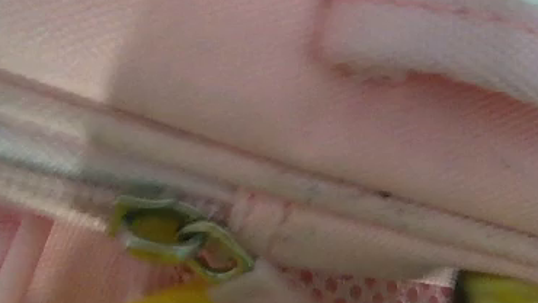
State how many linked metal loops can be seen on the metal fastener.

Two linked loops

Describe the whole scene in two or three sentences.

This is a blurry close-up of pale pink fabric with a raised seam running diagonally across it. A metal zipper pull with linked loops hangs near the bottom, with some yellow around it. A patch of pink mesh shows along the lower edge, and a fabric strap or loop is at the upper right.

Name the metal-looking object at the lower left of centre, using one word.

Zipper

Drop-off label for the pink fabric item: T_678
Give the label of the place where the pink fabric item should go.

The pink fabric item should go to T_678.

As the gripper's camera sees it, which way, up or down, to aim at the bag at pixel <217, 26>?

up

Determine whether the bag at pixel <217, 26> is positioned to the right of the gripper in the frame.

no

